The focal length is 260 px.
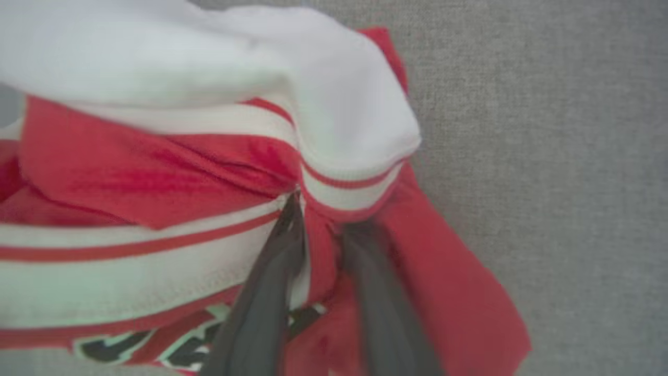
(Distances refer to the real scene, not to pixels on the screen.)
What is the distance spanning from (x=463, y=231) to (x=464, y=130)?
37 mm

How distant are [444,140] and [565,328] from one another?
0.289 ft

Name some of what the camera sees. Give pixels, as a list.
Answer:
- garment (156, 172)

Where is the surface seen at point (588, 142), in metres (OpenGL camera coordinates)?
(0.092, 0.013, -0.086)

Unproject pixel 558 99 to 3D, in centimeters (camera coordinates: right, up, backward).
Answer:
(8.0, 2.9, -8.6)

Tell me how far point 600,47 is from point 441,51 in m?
0.056

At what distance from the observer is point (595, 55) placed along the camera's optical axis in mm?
84

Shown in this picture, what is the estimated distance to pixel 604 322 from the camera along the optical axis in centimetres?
9.1

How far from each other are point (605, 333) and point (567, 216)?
0.052 meters

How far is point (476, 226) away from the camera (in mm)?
94

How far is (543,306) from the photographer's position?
0.306 feet

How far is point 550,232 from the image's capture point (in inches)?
3.56

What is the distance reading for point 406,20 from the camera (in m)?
0.091

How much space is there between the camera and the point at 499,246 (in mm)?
93

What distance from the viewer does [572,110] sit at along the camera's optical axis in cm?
8.6
